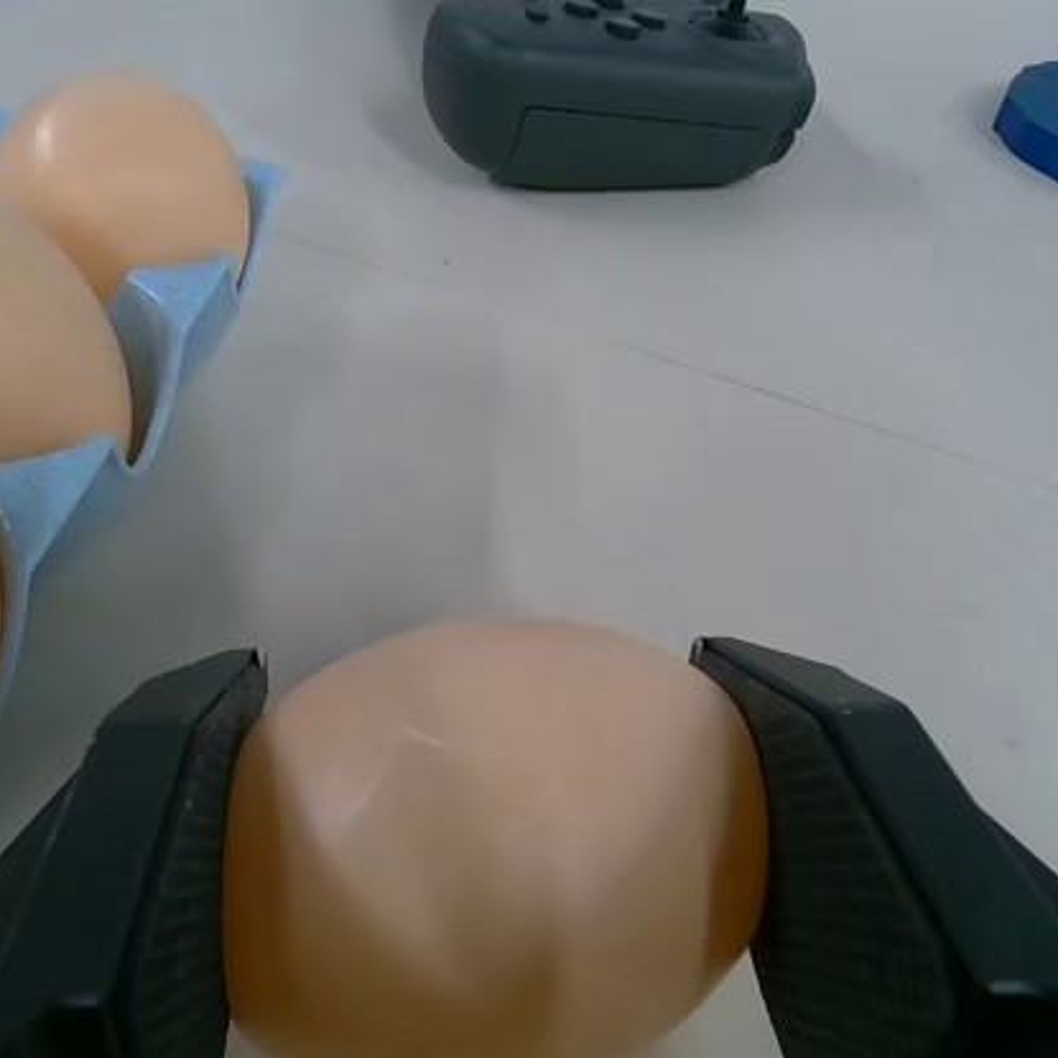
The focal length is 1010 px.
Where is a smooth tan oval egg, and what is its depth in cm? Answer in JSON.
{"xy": [498, 852], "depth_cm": 7.3}
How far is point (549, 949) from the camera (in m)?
0.073
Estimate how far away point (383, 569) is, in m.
0.156
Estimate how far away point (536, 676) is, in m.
0.084
